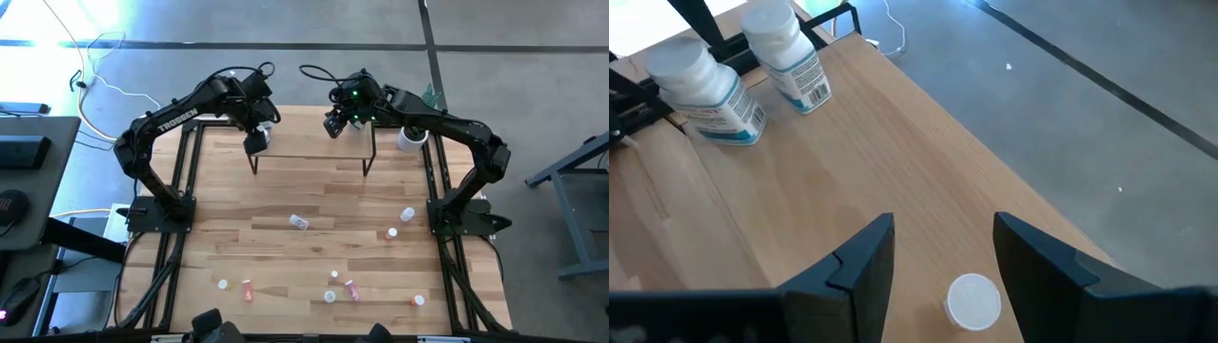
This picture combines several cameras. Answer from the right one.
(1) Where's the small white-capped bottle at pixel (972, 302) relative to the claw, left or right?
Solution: The small white-capped bottle at pixel (972, 302)? right.
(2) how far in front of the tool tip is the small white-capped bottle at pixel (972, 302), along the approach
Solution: The small white-capped bottle at pixel (972, 302) is 0.023 m ahead.
